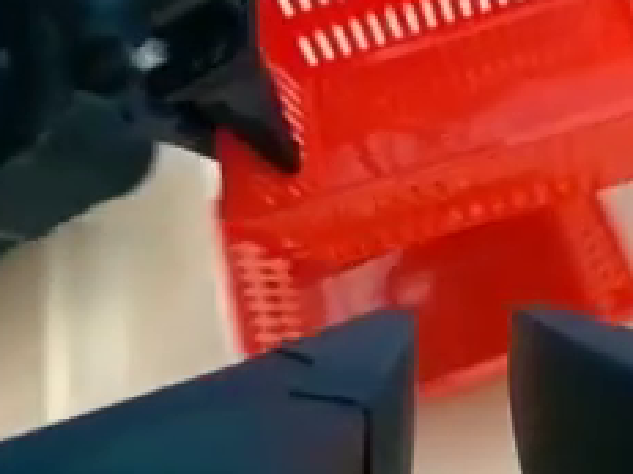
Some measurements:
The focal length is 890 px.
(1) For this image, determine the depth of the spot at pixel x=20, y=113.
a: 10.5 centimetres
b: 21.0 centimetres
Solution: b
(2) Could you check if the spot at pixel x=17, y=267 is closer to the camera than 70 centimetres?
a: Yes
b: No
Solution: a
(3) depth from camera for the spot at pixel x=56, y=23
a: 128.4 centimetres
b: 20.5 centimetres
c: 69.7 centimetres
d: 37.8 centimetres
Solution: b
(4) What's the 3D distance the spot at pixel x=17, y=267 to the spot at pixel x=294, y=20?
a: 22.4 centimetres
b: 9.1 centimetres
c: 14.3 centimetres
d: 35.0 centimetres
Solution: a
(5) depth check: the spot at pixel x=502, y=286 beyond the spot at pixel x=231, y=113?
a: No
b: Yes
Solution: b
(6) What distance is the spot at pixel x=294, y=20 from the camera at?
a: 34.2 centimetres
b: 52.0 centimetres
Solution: a
